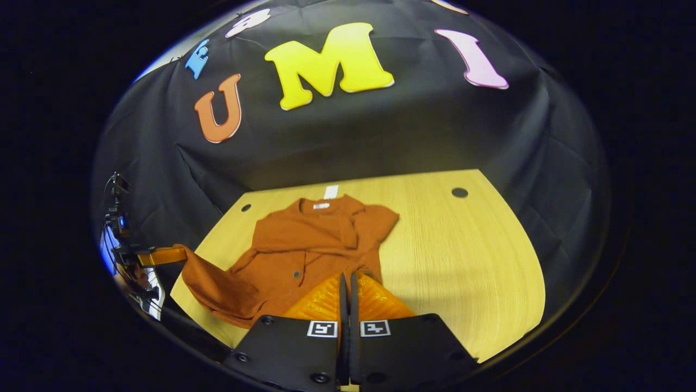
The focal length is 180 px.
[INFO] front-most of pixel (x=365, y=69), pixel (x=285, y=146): Pixel (x=365, y=69)
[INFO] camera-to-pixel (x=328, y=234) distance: 42.7 cm
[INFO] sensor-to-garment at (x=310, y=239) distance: 42.2 cm
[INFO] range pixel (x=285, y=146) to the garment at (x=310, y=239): 38.5 cm
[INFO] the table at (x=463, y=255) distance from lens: 29.7 cm
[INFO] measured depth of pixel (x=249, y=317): 24.1 cm
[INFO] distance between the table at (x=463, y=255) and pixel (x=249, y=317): 48.2 cm
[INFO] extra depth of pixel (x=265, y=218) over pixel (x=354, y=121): 7.5 cm
